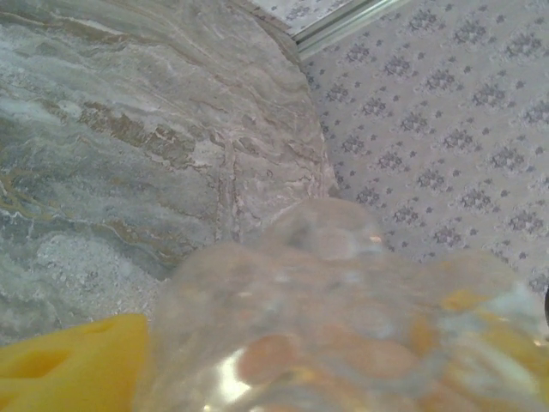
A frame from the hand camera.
Compare the depth of the spot at pixel (17, 81) and the spot at pixel (522, 17); which is closer to the camera?
the spot at pixel (17, 81)
the depth at the spot at pixel (120, 146)?
approximately 29.5 centimeters
From the spot at pixel (120, 146), how far is the spot at pixel (37, 104)?
approximately 6.7 centimeters
So which is further, the spot at pixel (52, 257) or the spot at pixel (109, 366)?
the spot at pixel (52, 257)
Say the depth of the spot at pixel (348, 198).
approximately 72.8 centimeters
Estimate the distance from the camera to the spot at pixel (37, 104).
approximately 24.6 centimeters
Next, the distance between the spot at pixel (348, 198) and the spot at pixel (17, 81).
approximately 59.9 centimeters
